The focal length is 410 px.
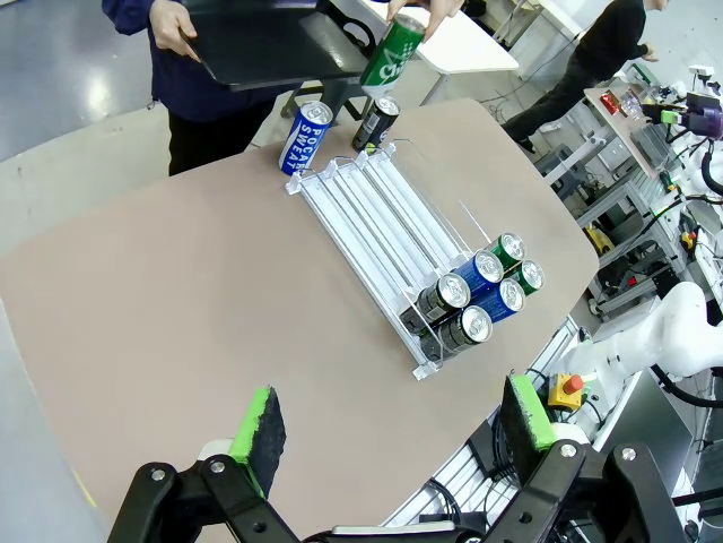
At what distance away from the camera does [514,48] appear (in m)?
3.252

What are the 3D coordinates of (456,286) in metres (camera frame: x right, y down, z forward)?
(0.132, 0.014, 0.553)

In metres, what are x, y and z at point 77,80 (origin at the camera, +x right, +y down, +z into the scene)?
(-1.435, -0.990, 1.544)

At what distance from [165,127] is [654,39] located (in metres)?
3.897

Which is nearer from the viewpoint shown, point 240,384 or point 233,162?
point 240,384

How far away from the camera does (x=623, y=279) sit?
2.277 meters

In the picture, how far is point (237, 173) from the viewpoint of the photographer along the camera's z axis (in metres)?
0.634

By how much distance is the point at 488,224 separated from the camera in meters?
0.840

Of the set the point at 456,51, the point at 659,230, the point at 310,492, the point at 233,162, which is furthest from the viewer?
the point at 659,230

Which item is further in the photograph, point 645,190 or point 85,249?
point 645,190

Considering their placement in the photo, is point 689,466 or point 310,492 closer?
point 310,492

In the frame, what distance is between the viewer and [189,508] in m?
0.090

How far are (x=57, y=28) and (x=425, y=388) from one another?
2.713 metres

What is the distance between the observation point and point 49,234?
461 mm

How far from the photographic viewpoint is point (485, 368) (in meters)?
0.674

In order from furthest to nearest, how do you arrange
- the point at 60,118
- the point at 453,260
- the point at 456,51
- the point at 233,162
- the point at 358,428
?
the point at 60,118
the point at 456,51
the point at 453,260
the point at 233,162
the point at 358,428

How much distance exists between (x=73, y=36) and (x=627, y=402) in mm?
3039

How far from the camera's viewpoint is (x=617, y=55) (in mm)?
1607

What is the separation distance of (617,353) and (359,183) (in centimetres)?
70.8

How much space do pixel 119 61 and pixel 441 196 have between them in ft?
6.437

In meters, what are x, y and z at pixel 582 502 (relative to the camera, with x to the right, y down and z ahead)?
(0.062, 0.063, 0.091)

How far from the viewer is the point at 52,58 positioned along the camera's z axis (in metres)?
1.524

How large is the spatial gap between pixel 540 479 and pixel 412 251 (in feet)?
2.072
